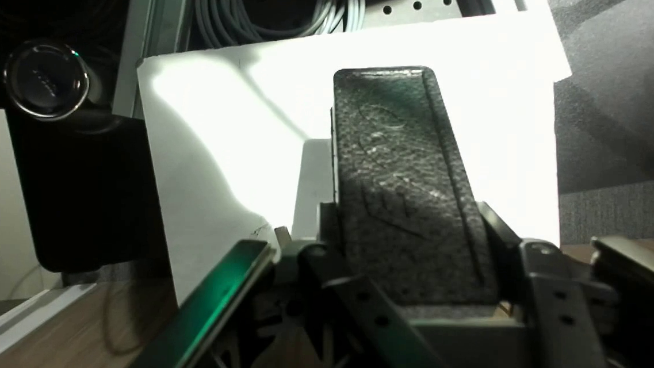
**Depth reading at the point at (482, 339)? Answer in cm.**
Roughly 9.0cm.

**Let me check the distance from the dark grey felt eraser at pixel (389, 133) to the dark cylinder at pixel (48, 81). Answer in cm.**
Roughly 24.9cm.

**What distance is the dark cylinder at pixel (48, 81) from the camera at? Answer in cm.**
Roughly 28.7cm.

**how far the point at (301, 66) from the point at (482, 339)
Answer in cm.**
Roughly 26.2cm.

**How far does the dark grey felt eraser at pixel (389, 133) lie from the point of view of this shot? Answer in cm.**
Roughly 16.6cm.

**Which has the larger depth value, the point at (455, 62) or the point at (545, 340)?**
The point at (455, 62).

